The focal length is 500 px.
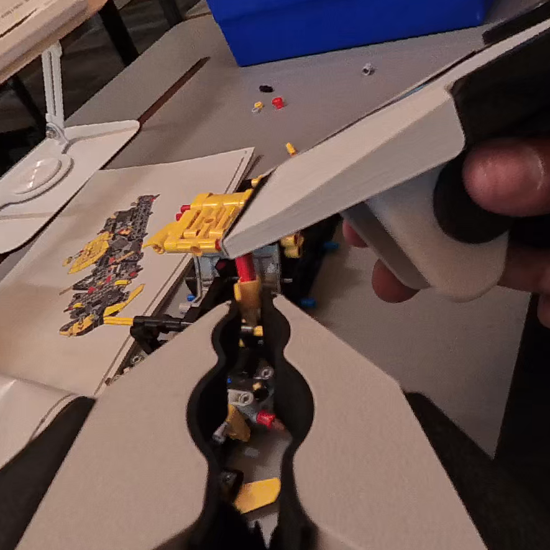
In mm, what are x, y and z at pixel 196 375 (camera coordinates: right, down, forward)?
(-16, 21, 97)

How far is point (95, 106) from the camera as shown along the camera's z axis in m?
0.697

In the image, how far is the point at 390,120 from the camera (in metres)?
0.128

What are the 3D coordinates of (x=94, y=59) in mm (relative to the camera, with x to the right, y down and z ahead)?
(-1261, -1427, 3663)

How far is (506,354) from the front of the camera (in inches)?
8.99

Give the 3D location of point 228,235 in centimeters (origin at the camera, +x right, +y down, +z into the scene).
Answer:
(-1.3, -0.9, 14.0)

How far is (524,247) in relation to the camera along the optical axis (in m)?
0.176

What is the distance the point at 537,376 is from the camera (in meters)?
0.196

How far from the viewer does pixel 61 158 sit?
1.924ft

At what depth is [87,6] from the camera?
0.509 m

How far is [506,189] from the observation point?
12.7 cm

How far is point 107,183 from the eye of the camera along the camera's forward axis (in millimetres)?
507
